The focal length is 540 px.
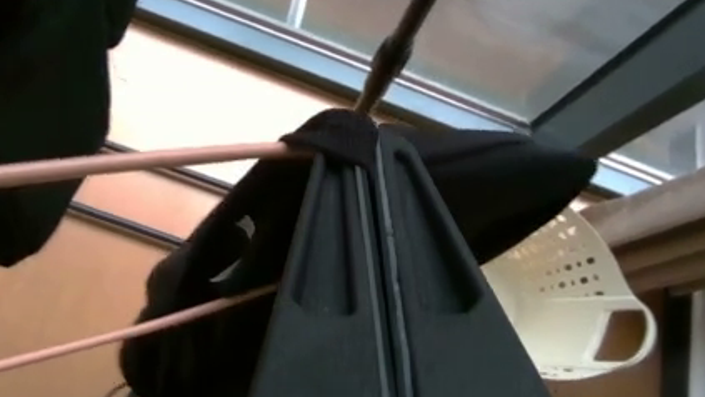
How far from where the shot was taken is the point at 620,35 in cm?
109.8

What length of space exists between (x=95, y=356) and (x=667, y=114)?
1.208m

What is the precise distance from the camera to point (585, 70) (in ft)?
3.997

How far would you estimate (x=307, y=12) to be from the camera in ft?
4.382

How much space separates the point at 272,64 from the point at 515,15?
60.9cm

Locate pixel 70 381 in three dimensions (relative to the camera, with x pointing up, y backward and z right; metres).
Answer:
(-0.374, -1.081, -0.576)

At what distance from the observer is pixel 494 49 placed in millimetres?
1258

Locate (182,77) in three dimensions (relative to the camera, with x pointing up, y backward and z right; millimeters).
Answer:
(312, -1351, -439)

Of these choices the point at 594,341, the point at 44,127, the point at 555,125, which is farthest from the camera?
the point at 555,125

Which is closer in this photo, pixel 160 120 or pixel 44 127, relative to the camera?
pixel 44 127

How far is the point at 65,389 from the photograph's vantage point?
1.076 metres

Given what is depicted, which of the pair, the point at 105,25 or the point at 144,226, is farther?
the point at 144,226

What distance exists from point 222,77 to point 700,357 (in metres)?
1.340

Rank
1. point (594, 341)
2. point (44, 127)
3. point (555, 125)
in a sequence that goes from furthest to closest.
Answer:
point (555, 125) → point (594, 341) → point (44, 127)

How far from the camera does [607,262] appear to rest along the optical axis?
1094 mm

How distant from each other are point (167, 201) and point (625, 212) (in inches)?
40.39

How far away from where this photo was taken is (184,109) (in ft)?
4.355

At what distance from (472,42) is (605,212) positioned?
497 millimetres

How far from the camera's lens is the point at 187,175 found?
127.3 cm

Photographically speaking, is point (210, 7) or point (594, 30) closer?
point (594, 30)

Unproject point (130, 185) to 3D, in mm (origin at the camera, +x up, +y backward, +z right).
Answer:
(29, -1238, -522)

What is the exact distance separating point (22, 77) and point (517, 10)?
0.985 metres

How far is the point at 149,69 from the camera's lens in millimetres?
1339
